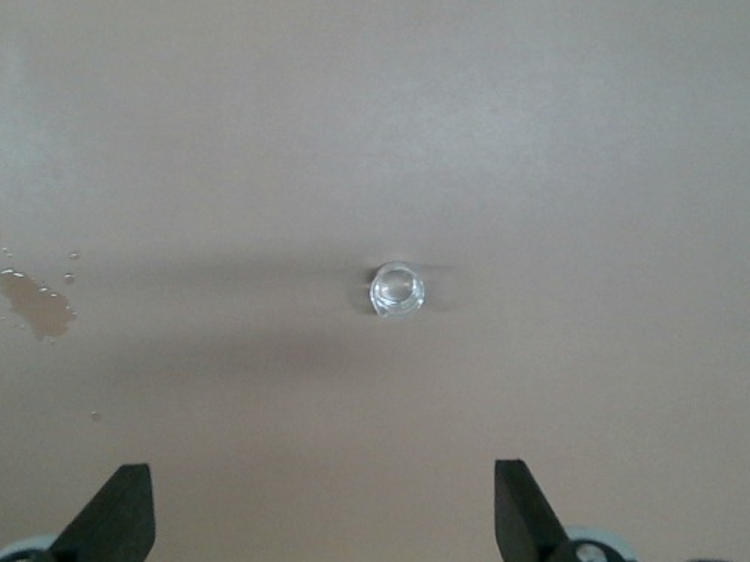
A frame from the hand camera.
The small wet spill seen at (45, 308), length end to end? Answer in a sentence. The longest measurement of the small wet spill seen at (45, 308) is around 89 millimetres.
